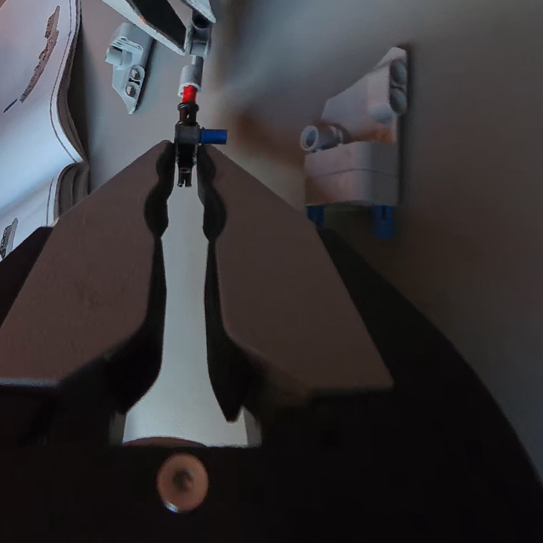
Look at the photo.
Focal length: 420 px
point (508, 371) z-depth (metres): 0.110
3D dist point (303, 57) to point (37, 158) (metres): 0.150
depth of point (492, 60) (metres): 0.110
point (287, 367) distance to camera (metres): 0.073
